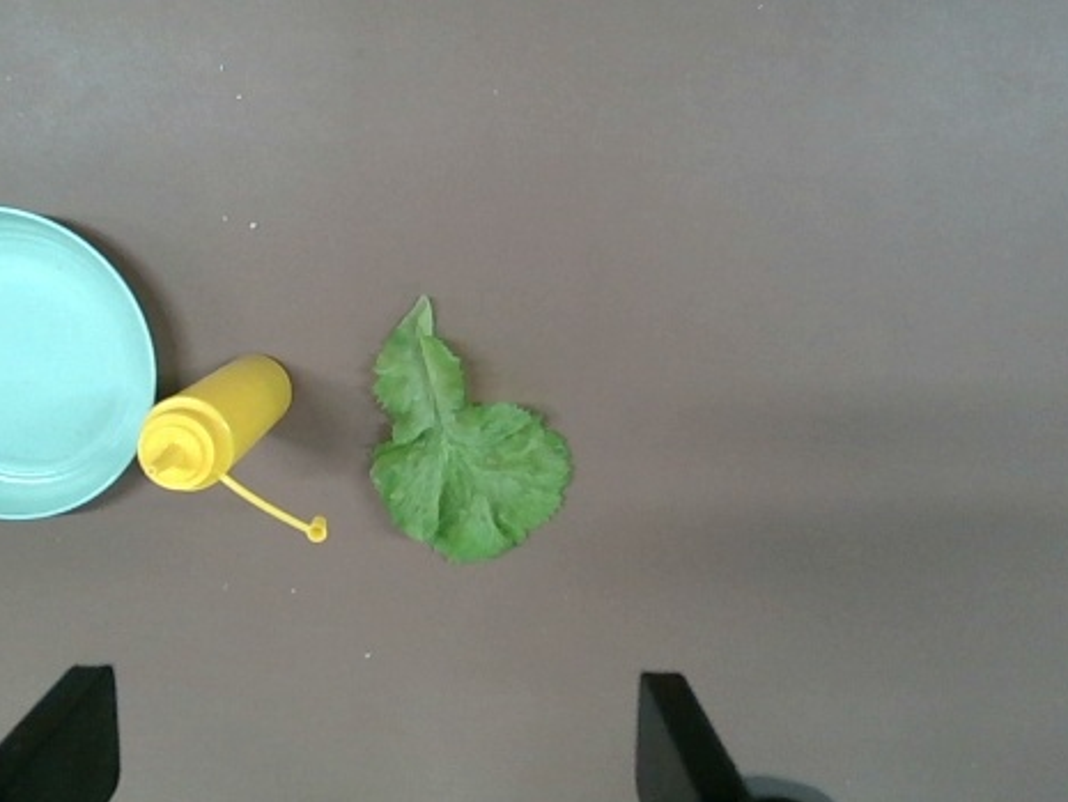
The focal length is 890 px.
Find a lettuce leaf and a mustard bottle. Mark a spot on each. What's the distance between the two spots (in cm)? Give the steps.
Lettuce leaf: pixel (462, 456), depth ~ 56.0 cm
Mustard bottle: pixel (217, 428), depth ~ 42.7 cm
Difference across the image ~ 12.4 cm
Depth difference = 56.0 - 42.7 = 13.3 cm
Straight-line distance = sqrt(difference across the image**2 + depth difference**2) = sqrt(12.4**2 + 13.3**2) = 18.2 cm
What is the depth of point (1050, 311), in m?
0.537
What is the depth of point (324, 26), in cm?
52.4
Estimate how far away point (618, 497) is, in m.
0.572
